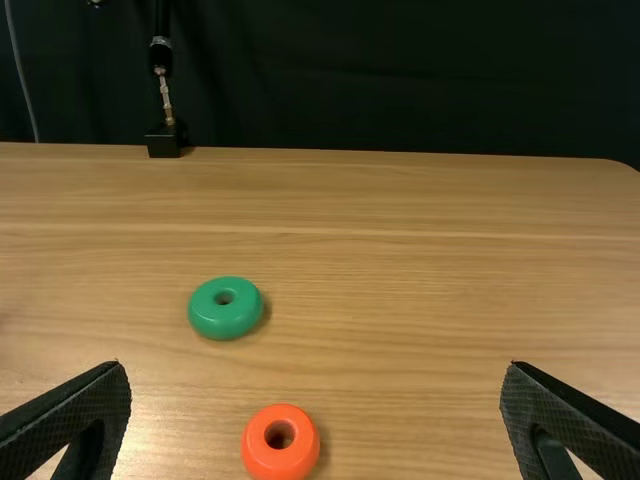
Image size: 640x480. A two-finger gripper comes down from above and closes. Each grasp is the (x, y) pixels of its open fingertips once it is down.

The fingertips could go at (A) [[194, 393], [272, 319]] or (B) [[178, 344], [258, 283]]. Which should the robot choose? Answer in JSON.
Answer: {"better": "B", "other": "slips"}

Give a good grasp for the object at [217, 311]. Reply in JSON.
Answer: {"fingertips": [[175, 323], [276, 304]]}

